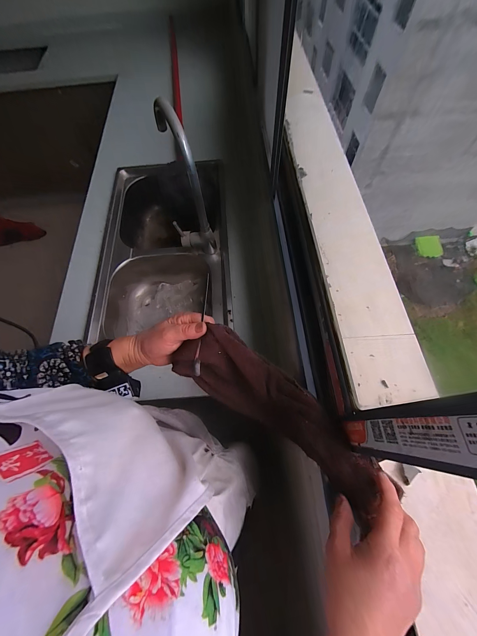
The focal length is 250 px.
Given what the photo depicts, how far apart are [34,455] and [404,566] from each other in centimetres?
33.7

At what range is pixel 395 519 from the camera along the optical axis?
0.842 ft

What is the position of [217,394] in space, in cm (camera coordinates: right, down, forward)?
(-3.5, 12.6, 40.7)

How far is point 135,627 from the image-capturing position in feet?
0.452

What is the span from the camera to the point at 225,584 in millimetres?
181

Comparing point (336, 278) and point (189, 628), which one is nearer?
point (189, 628)

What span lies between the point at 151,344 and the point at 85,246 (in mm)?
602

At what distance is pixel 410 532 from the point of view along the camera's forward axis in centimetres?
26.2

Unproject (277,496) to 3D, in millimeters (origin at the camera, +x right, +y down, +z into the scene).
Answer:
(90, 414, 576)

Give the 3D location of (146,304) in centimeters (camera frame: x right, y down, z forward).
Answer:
(-32.2, -4.8, 87.0)

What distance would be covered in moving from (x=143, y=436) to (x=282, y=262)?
0.457m

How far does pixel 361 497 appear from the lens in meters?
0.316

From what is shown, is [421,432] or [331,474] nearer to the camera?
[421,432]

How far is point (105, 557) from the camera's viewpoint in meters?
0.139

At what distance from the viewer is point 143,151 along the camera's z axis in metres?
0.929

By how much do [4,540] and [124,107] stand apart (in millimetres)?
1123

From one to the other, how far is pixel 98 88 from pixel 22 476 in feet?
6.456

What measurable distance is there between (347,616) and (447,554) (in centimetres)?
19.4

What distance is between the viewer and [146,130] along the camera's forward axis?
0.886 metres

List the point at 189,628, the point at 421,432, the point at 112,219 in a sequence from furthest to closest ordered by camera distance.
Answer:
1. the point at 112,219
2. the point at 421,432
3. the point at 189,628

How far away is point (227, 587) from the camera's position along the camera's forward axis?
181 mm

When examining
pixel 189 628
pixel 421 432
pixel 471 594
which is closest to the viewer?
pixel 189 628

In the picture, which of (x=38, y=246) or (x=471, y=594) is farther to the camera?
(x=38, y=246)
